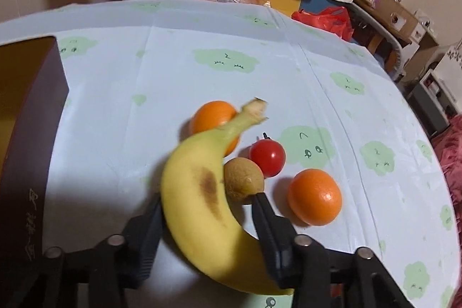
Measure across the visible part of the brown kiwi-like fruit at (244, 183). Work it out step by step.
Actual size ≈ 2.8 cm
Endpoints: (244, 157), (244, 203)
Apparent size = 203 - 157 = 46 px
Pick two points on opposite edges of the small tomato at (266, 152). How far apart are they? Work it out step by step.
Actual size ≈ 2.6 cm
Endpoints: (256, 141), (281, 170)
Apparent size = √((281 - 256)² + (170 - 141)²) = 38 px
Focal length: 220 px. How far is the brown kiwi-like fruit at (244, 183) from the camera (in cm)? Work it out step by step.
Depth = focal length · actual size / apparent size = 220 · 2.8 / 46 = 13.4 cm
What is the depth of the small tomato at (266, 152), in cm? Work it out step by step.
Depth = focal length · actual size / apparent size = 220 · 2.6 / 38 = 15.1 cm
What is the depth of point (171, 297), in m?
0.10
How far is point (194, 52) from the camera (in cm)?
22.0
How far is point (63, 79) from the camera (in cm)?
14.8
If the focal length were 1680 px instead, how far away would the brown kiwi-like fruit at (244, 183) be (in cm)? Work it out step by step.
Depth = focal length · actual size / apparent size = 1680 · 2.8 / 46 = 102.3 cm
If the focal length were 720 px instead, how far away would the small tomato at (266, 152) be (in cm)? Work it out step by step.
Depth = focal length · actual size / apparent size = 720 · 2.6 / 38 = 49.3 cm
